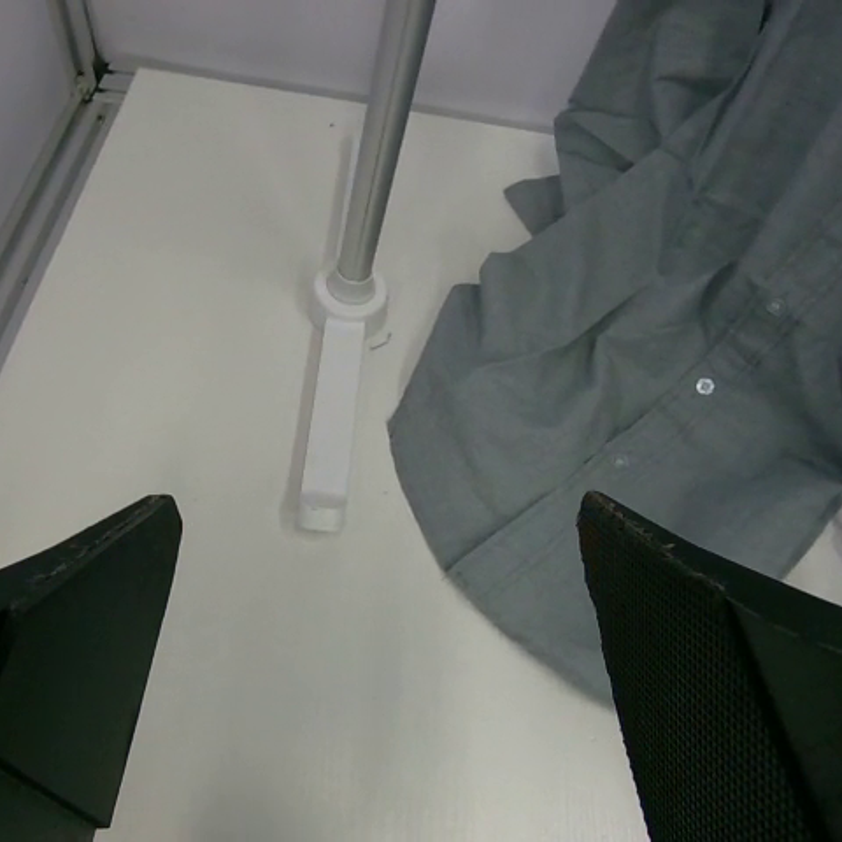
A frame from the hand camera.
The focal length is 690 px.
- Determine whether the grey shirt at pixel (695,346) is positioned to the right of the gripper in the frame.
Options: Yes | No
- Yes
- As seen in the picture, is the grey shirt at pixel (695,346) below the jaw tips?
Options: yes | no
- no
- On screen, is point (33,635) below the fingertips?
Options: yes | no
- yes
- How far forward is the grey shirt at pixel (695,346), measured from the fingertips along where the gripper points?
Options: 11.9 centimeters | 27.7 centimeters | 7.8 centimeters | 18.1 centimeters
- 27.7 centimeters
